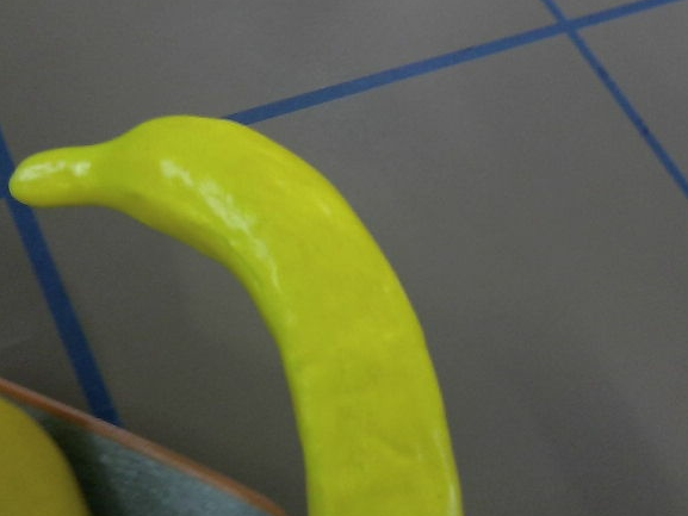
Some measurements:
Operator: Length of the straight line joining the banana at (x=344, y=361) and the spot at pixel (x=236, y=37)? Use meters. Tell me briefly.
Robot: My estimate is 0.286m.
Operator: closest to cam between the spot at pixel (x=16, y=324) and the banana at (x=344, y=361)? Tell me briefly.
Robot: It's the banana at (x=344, y=361).
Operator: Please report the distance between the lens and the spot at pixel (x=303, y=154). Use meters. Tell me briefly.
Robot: 0.313m, roughly.
